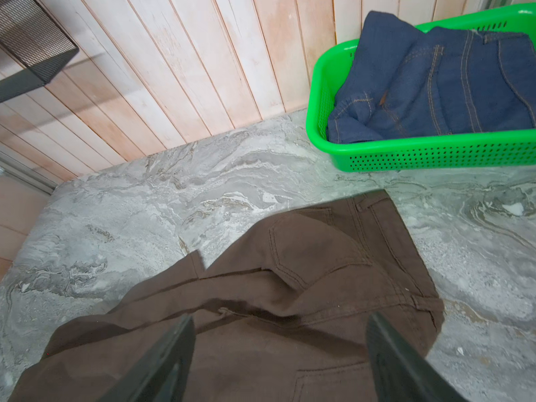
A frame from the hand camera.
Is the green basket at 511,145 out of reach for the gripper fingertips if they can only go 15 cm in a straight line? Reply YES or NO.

YES.

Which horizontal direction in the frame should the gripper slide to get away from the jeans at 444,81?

Left.

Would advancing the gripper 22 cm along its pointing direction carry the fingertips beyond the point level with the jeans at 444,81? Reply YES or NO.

NO.

